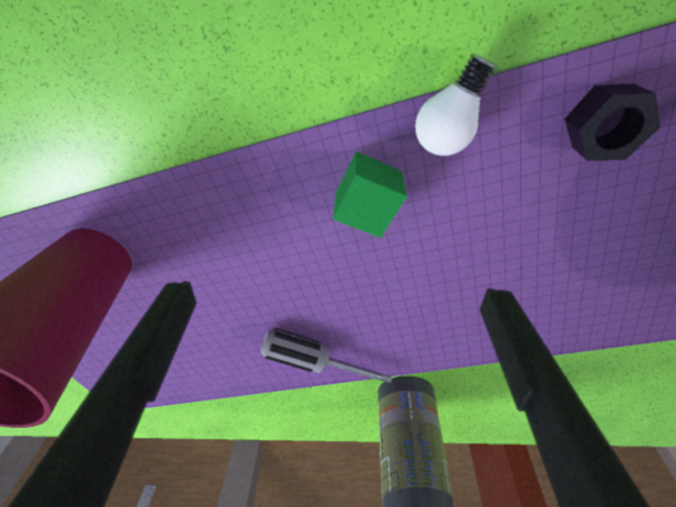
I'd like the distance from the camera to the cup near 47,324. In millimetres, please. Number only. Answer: 192
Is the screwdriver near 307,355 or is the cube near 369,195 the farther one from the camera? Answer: screwdriver
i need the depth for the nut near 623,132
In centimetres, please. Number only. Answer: 18.7
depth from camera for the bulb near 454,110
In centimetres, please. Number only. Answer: 16.7
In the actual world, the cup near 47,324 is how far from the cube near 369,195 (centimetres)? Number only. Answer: 18.0
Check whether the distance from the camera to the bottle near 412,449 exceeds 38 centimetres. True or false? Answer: false
